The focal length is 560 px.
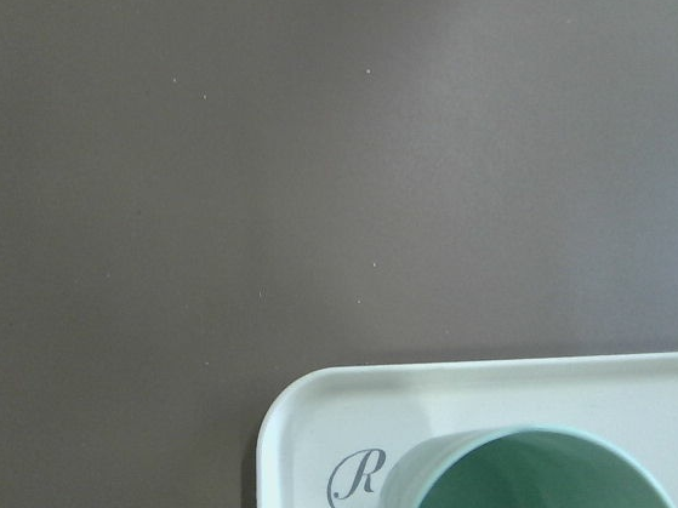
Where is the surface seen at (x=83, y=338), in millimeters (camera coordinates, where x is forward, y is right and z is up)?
(256, -116, -38)

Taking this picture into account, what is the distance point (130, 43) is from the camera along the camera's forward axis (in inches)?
11.82

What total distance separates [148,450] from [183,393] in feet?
0.091

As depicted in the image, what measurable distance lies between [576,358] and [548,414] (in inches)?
1.26

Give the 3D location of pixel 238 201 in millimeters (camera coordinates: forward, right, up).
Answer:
(285, -51, 26)

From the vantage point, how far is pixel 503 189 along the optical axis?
1.016 ft

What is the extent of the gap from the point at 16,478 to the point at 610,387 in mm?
279

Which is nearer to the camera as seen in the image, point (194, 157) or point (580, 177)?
point (194, 157)

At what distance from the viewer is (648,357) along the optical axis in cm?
28.9

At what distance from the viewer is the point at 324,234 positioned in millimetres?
287

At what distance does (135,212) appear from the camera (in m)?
0.276

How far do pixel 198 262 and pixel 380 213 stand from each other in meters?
0.095

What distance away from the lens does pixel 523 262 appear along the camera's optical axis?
0.982 ft

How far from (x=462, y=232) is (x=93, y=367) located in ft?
0.629

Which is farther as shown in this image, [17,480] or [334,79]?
[334,79]

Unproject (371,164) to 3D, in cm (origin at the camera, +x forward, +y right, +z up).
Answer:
(30.2, 1.8, 4.8)

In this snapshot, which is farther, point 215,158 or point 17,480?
point 215,158

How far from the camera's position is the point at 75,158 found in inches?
10.97

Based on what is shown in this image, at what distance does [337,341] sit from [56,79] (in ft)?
0.639

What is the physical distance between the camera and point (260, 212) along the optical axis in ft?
0.935

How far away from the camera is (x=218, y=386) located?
0.850 feet

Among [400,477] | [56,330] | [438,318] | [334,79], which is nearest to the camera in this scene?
[400,477]

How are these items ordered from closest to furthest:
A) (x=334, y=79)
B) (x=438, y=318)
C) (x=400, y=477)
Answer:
(x=400, y=477)
(x=438, y=318)
(x=334, y=79)
